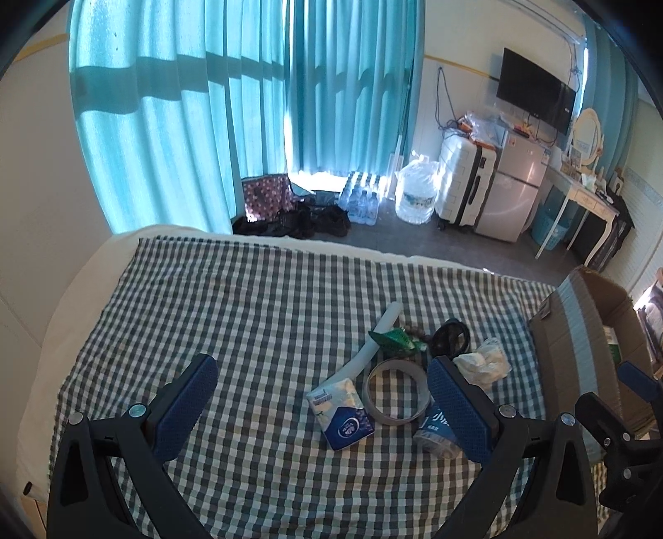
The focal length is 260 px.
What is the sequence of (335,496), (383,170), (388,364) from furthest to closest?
(383,170) > (388,364) > (335,496)

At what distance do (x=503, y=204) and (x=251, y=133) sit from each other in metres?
1.688

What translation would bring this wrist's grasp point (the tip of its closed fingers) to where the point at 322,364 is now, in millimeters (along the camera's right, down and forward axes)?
(2, 66, 182)

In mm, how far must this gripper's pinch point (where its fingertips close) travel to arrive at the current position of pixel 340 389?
154

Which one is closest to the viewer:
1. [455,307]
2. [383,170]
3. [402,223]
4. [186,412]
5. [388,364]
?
[186,412]

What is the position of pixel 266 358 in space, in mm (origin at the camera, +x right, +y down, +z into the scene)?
(-72, 97, 320)

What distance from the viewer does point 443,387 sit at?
0.091m

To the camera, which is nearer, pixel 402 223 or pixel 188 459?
pixel 188 459

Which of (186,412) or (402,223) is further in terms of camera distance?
(402,223)

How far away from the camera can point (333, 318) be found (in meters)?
0.358

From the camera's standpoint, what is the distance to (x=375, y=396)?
0.959 ft

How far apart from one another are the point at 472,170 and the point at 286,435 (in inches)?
63.92

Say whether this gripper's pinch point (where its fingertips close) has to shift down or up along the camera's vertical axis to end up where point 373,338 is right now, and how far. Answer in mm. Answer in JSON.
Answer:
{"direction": "down", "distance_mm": 32}

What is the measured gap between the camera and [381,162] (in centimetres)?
179.6

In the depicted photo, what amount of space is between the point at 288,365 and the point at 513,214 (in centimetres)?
184.0

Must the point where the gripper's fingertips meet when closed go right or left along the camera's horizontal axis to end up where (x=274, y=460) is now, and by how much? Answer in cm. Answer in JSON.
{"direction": "left", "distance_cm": 5.3}

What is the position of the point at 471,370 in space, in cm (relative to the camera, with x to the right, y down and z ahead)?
(16.9, 9.7, 24.1)

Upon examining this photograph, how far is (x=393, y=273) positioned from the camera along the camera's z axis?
40.1 centimetres

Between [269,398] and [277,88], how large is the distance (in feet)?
5.882

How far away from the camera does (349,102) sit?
1501mm

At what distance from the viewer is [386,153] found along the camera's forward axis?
5.671ft

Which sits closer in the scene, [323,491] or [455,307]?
[323,491]

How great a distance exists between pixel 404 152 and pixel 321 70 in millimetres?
877

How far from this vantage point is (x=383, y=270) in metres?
0.408

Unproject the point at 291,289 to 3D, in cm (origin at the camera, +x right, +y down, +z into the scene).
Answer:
(-4.5, 0.7, 38.9)

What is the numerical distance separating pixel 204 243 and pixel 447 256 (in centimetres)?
137.6

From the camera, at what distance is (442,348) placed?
1.003 feet
